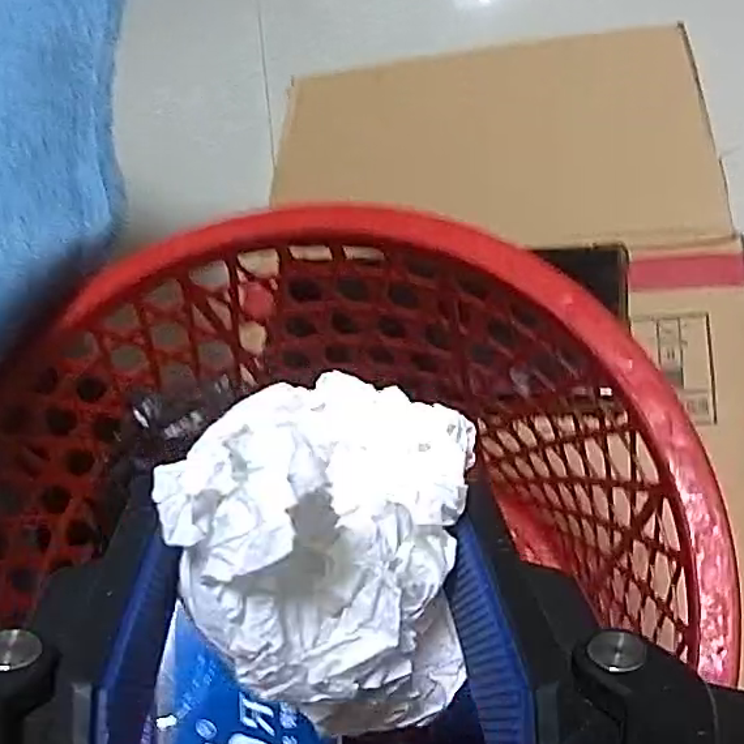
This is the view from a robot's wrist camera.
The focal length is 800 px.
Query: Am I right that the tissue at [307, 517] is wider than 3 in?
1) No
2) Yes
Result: 1)
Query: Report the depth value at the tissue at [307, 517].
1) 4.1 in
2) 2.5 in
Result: 1)
